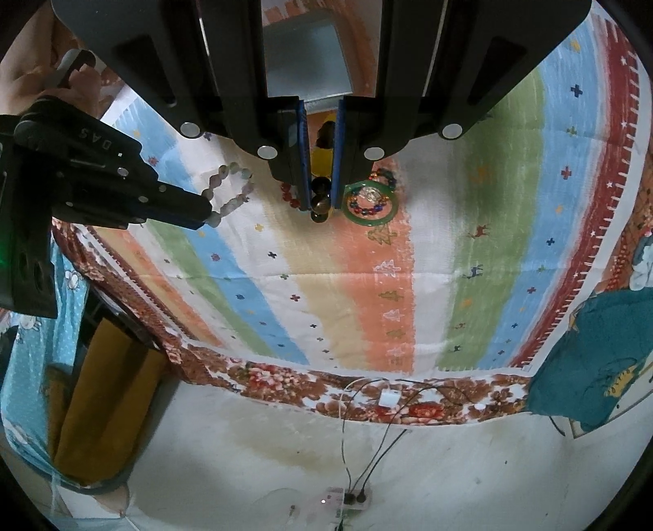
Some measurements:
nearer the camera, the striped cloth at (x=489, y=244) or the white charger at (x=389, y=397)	the striped cloth
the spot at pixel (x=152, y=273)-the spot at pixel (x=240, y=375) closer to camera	the spot at pixel (x=152, y=273)
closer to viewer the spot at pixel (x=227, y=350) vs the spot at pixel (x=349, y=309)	the spot at pixel (x=349, y=309)
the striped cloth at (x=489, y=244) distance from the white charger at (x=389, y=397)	27.4 inches
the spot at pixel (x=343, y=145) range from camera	3.1 inches
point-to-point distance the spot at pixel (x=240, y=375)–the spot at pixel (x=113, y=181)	41.8 inches
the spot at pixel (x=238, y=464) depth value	32.1 inches
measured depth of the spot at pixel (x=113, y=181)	3.8 inches
